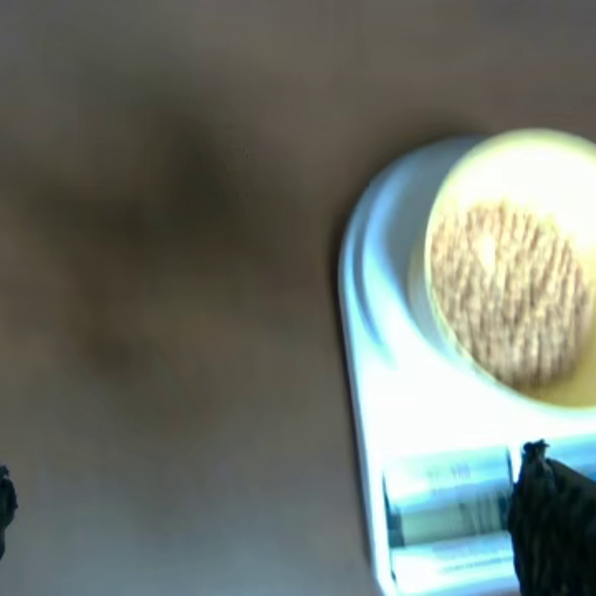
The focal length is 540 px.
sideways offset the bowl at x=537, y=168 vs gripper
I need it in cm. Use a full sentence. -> To line the gripper up with the bowl at x=537, y=168, it needs to move 12.5 cm to the right.
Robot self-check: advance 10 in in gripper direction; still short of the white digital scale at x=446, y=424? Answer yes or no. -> No.
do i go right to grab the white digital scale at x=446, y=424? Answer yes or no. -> Yes.
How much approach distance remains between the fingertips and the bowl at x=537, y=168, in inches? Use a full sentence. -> In the gripper's forward direction, the gap from the tips to the bowl at x=537, y=168 measures 7.0 in.
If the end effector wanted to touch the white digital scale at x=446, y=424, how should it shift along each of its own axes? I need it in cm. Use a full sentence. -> The gripper should go 8.9 cm to the right, 10.0 cm down and 13.9 cm forward.
